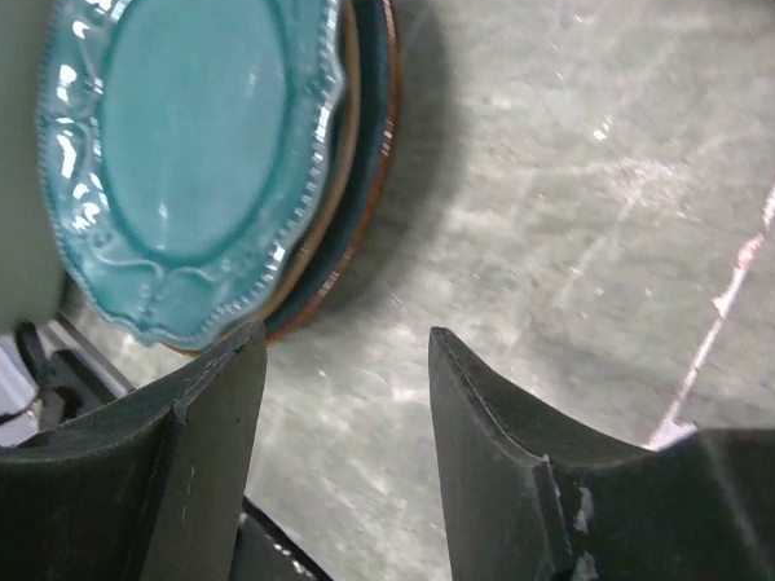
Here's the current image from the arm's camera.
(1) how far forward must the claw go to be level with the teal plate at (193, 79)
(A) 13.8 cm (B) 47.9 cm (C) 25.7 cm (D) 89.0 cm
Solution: A
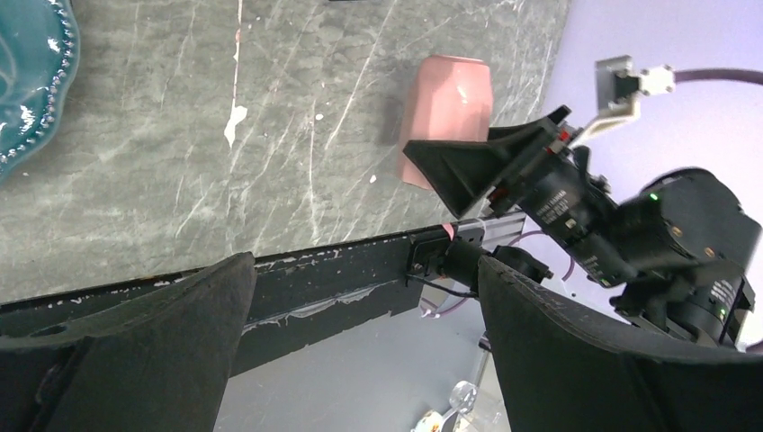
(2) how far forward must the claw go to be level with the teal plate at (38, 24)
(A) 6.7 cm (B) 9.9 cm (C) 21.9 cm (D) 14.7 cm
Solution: B
